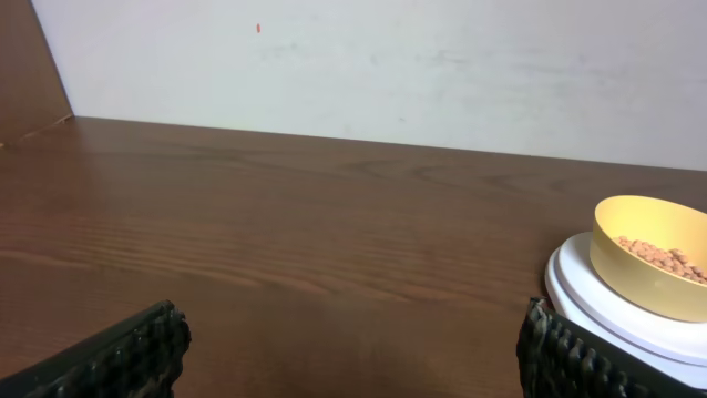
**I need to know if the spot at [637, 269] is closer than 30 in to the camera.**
yes

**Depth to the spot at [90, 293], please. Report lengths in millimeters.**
Roughly 302 mm from the viewpoint.

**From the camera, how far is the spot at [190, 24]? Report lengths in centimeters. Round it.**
It's about 54 cm away.

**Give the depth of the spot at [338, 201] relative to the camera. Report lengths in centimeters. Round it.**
Looks like 45 cm.

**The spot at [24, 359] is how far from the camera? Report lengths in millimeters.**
That's 249 mm.

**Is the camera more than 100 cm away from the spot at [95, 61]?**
no

